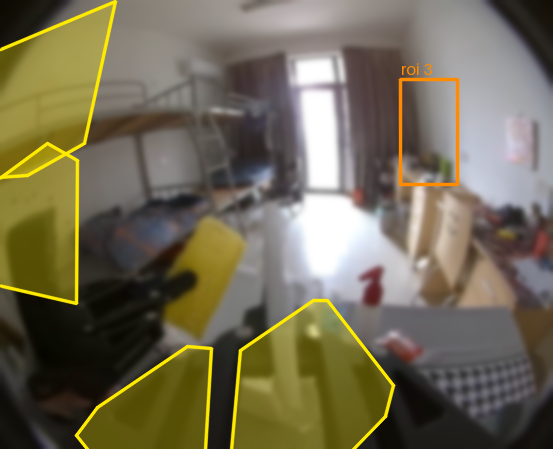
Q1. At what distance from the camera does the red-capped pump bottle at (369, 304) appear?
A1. Around 10.0 inches.

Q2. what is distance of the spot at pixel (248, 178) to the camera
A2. Around 118.2 inches.

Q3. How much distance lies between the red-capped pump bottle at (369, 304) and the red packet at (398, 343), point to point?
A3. Around 6.0 inches.

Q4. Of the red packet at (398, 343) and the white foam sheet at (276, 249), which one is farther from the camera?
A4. The red packet.

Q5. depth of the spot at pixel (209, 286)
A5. Around 7.5 inches.

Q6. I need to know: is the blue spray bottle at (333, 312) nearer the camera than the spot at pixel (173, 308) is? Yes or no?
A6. No.

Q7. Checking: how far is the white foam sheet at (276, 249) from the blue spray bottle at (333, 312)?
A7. Around 10.4 inches.

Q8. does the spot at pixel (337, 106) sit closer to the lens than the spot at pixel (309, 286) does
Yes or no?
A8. No.

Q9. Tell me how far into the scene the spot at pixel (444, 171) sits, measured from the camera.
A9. Around 68.5 inches.

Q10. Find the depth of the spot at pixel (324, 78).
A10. Around 114.3 inches.

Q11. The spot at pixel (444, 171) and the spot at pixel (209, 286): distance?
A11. Around 102.2 inches.

